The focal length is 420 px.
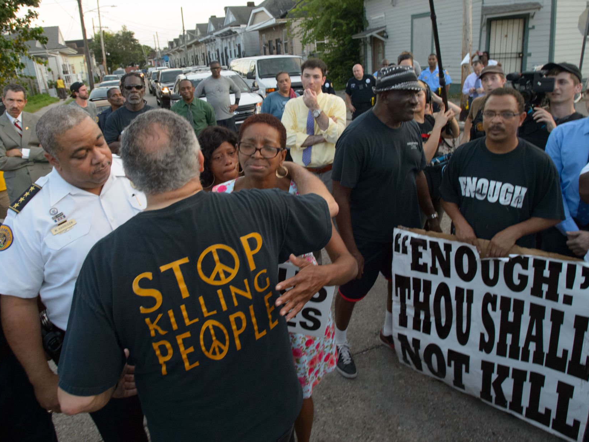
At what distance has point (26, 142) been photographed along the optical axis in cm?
473

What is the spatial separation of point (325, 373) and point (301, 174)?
3.71ft

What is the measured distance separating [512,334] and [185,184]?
7.19ft

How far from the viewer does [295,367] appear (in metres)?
2.15

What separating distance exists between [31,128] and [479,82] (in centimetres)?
916

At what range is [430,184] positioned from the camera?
12.7ft

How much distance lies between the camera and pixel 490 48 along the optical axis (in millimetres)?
16757

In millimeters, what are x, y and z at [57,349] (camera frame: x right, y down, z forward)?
(-992, 537, 1737)

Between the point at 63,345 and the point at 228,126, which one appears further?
the point at 228,126

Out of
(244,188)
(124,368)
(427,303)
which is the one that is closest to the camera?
(124,368)

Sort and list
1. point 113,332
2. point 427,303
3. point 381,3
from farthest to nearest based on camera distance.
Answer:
1. point 381,3
2. point 427,303
3. point 113,332

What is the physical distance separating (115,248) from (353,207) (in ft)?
6.64

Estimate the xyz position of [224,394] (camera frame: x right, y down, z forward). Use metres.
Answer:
(-0.23, 0.57, 1.36)

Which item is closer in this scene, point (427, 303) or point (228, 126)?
point (427, 303)

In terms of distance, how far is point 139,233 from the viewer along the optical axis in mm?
1241

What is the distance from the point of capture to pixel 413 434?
2.53 meters

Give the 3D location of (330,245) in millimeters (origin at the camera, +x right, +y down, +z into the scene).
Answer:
(157, 105, 1804)

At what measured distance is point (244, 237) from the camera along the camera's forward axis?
1349mm

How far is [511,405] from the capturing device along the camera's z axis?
8.36ft

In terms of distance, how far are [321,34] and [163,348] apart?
25.9 metres

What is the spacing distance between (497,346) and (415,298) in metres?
0.57

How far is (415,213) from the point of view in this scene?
3054mm

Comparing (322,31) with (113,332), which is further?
(322,31)
